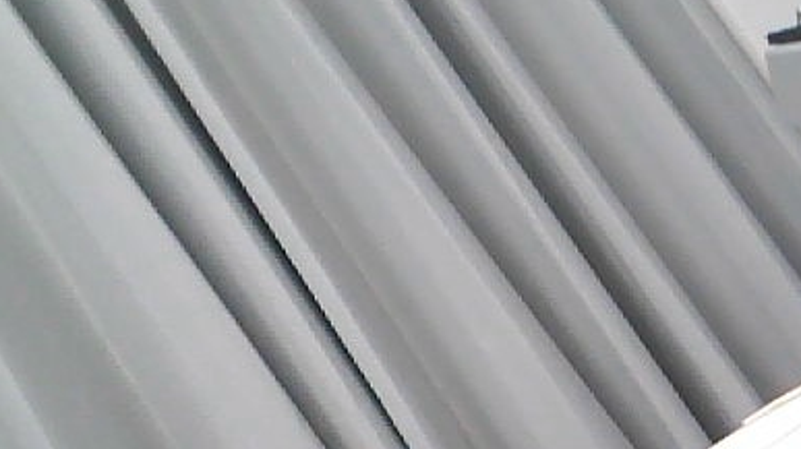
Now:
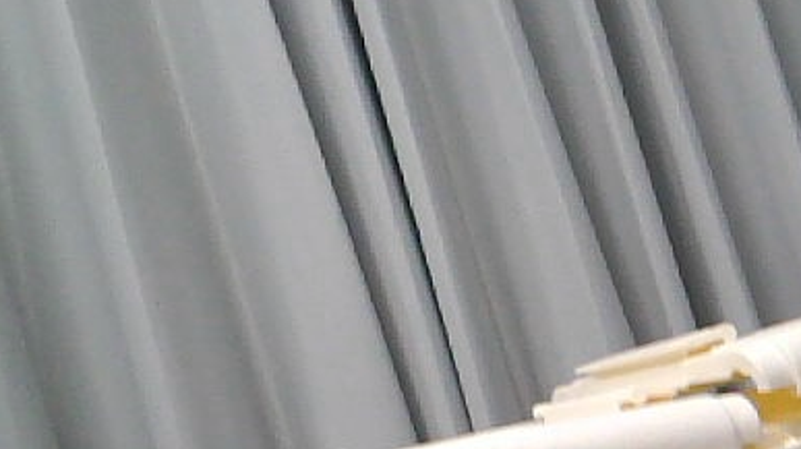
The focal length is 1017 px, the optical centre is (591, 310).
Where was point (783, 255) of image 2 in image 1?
[752, 308]
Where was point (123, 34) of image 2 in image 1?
[35, 305]
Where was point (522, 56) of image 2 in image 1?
[437, 199]
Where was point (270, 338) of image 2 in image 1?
out of view
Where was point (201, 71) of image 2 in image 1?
[124, 316]
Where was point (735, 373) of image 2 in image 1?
out of view
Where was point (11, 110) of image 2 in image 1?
out of view
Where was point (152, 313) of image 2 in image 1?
out of view
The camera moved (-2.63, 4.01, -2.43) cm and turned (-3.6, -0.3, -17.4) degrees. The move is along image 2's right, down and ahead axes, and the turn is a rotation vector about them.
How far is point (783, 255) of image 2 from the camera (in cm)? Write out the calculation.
Same point in image 1: (752, 308)
Lens distortion: small
Without the rotation = (752, 308) rotated by (3.6, 0.3, 17.4) degrees = (760, 294)
Shift in y = 294 - 255 = 39 px
Pixels from centre = 294 - 310 = -16 px
Depth = (focal length · move down - pixels from centre · move ahead) / shift = (1017 · 4.01 - (-16) · (-2.43)) / 39 = (4078.17 - 38.88) / 39 = 4039.29 / 39 = 103.6 cm
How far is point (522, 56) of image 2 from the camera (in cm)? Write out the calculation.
Same point in image 1: (437, 199)
Lens distortion: small
Without the rotation = (437, 199) rotated by (3.6, 0.3, 17.4) degrees = (491, 94)
Shift in y = 94 - 56 = 38 px
Pixels from centre = 94 - 310 = -216 px
Depth = (focal length · move down - pixels from centre · move ahead) / shift = (1017 · 4.01 - (-216) · (-2.43)) / 38 = (4078.17 - 524.88) / 38 = 3553.29 / 38 = 93.5 cm
